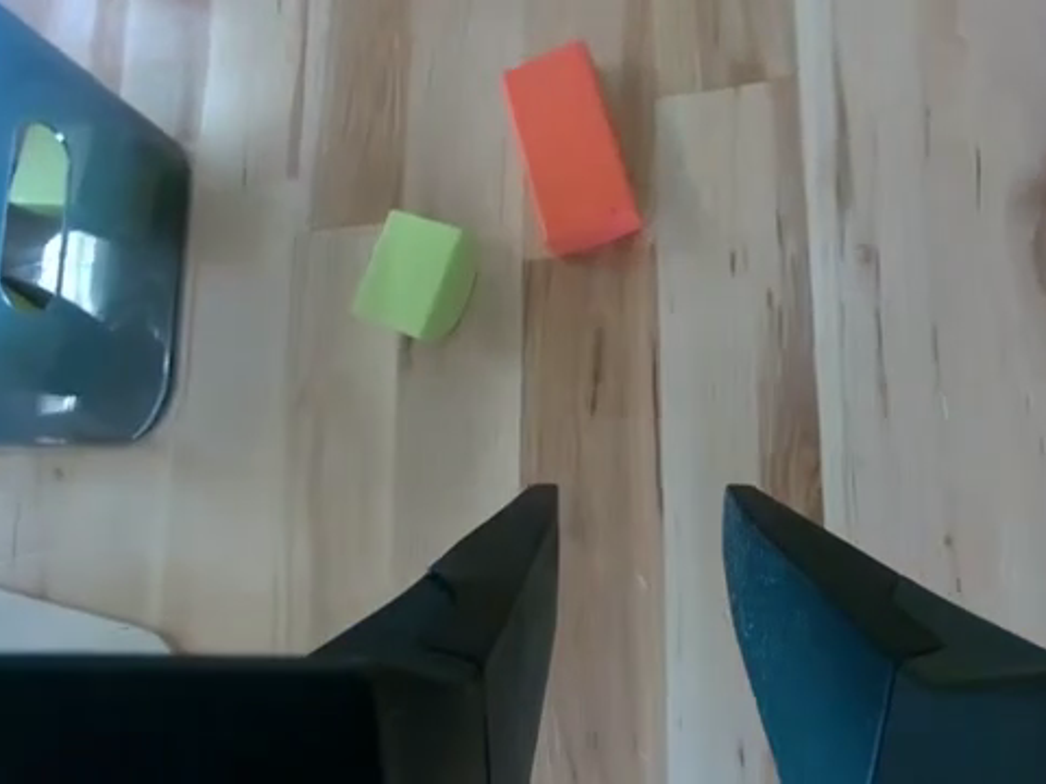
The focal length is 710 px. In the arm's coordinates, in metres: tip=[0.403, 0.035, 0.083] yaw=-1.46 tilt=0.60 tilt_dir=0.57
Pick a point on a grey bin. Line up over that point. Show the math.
Grey bin: pixel (18, 273)
Where the gripper would land: (723, 526)
Gap right in the image ~ -0.189 m
Gap up in the image ~ 0.071 m
Image right, in the arm's axes = (cos(yaw), sin(yaw)) = (cos(-1.46), sin(-1.46)) = (0.111, -0.994)
Image up, in the arm's axes = (-sin(yaw), cos(yaw)) = (0.994, 0.111)
Move = gap right * image right + gap up * image up = -0.189 * (0.111, -0.994) + 0.071 * (0.994, 0.111) = (0.050, 0.196) m
New position = tip + move = (0.403, 0.035) + (0.050, 0.196) = (0.453, 0.231) m
Distance to move = sqrt(0.050**2 + 0.196**2) = 0.202 m
Lined up before moving (within 0.02 m)? 0.202 >= 0.02, so no
